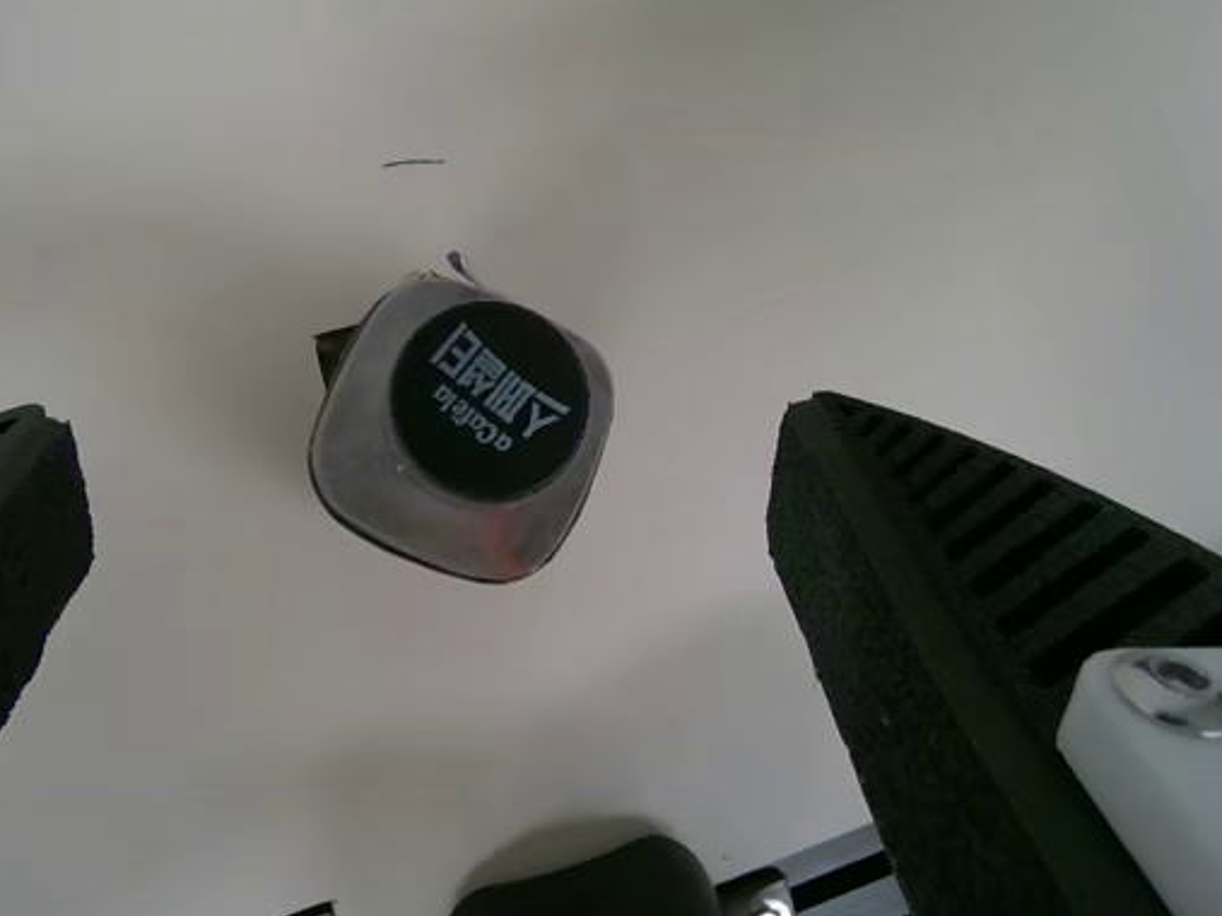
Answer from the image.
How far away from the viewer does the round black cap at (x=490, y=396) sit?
The camera is separated from the round black cap at (x=490, y=396) by 174 mm.
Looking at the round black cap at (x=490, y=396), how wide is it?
A grasp on the round black cap at (x=490, y=396) requires a jaw opening of about 36 mm.
